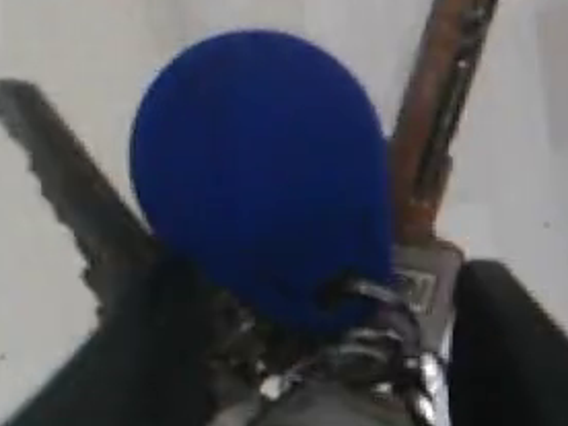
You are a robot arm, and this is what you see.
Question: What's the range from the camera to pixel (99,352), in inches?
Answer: 3.8in

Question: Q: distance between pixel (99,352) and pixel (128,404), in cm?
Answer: 0.8cm

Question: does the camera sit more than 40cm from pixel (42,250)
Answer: no

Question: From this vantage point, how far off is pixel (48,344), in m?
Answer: 0.274m

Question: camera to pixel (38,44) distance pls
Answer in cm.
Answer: 25.1cm

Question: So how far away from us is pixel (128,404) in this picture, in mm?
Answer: 91mm

